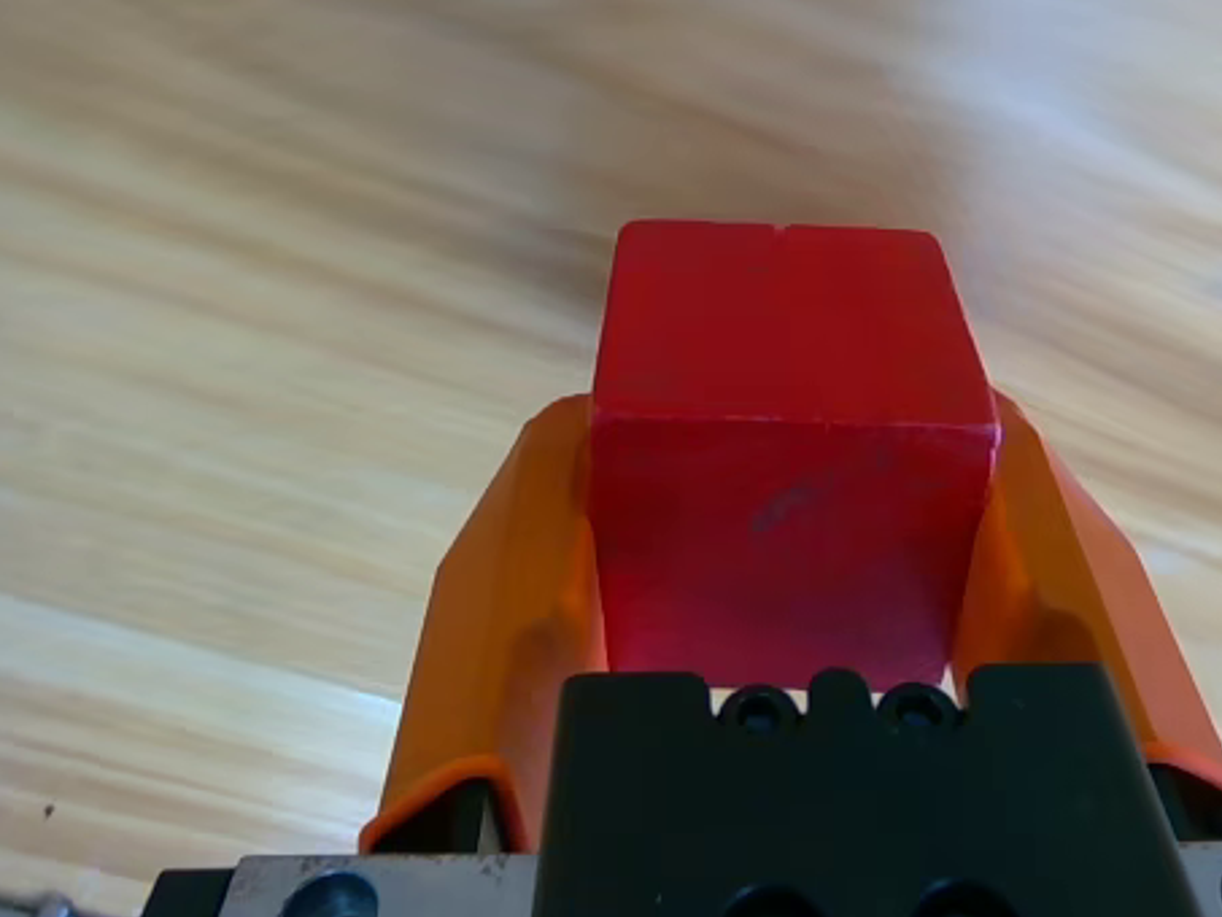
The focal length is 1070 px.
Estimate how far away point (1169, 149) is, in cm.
14.5
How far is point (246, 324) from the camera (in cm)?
16.5
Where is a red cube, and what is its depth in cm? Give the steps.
Position in the image: (791, 424)
Opposite edges: (590, 448), (992, 464)
Apparent size = √((992 − 590)² + (464 − 448)²) = 402 px
Actual size ≈ 4.0 cm
Distance from the camera = focal length × actual size ÷ apparent size = 1070 × 4.0 ÷ 402 = 10.6 cm
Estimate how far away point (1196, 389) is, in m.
0.167
